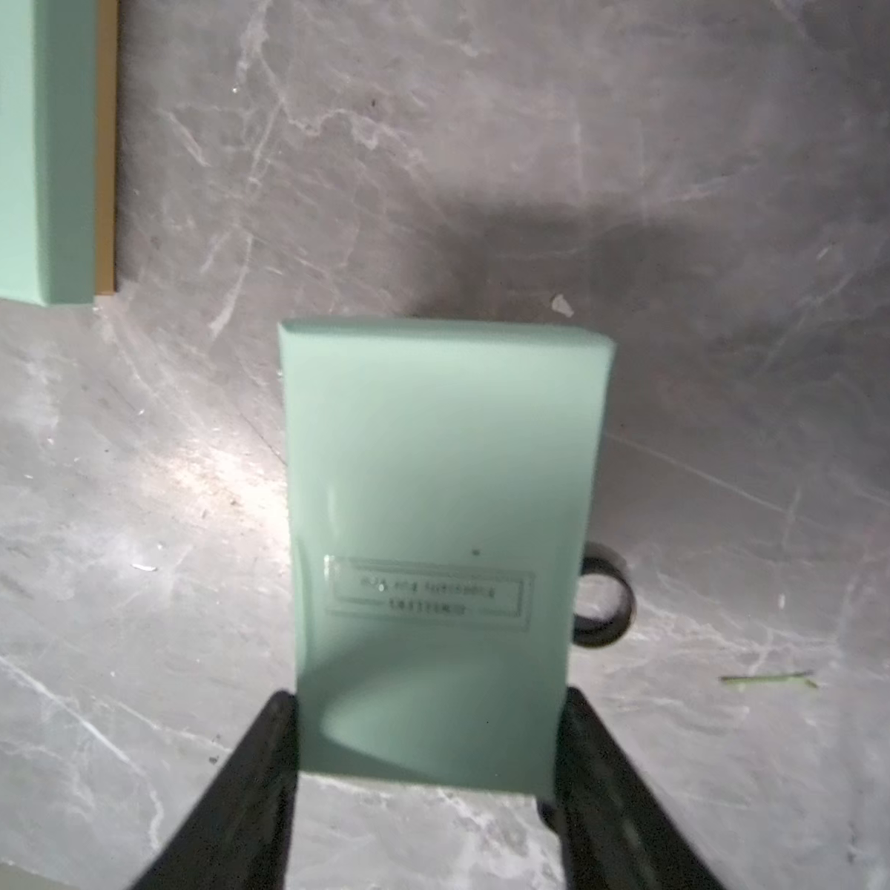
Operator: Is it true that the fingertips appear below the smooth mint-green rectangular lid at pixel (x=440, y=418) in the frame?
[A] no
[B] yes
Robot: B
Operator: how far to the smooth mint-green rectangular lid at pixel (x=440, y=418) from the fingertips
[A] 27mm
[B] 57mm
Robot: B
